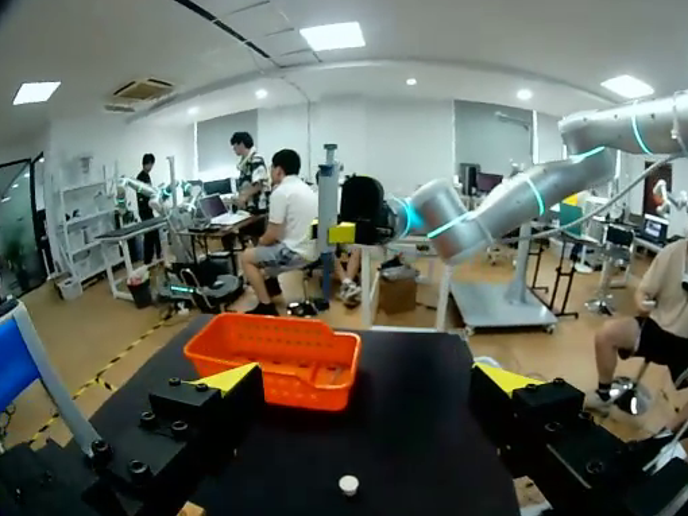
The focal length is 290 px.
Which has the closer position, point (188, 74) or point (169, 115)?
point (188, 74)

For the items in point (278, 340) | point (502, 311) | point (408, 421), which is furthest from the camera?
point (502, 311)

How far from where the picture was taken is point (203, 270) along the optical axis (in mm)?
1344

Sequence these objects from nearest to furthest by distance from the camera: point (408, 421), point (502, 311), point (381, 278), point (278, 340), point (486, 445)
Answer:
point (486, 445) < point (408, 421) < point (278, 340) < point (502, 311) < point (381, 278)

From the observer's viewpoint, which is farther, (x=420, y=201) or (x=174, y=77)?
(x=174, y=77)

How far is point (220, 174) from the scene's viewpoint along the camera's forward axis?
555.9cm

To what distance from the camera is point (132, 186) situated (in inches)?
82.05

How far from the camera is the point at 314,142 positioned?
5.008 m

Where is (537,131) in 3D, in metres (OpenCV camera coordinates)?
(3.734, -2.530, 4.266)

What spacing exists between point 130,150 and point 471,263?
597.0 cm

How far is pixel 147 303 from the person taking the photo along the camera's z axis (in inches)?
95.37

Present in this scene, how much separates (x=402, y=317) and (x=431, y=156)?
3609 millimetres

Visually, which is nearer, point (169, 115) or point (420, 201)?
point (420, 201)

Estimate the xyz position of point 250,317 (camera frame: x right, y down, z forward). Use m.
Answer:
(-0.187, 0.117, 0.540)

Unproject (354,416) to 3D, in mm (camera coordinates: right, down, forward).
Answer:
(12, 247, 396)

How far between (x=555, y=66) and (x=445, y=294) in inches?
126.68

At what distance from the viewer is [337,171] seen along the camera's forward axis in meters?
0.368

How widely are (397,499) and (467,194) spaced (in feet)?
16.405

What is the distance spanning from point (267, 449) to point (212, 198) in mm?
2552

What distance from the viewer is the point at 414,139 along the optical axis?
4.721 meters

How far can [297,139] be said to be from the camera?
5116 mm

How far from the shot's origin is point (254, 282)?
2209mm

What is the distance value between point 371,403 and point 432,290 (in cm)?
236.0
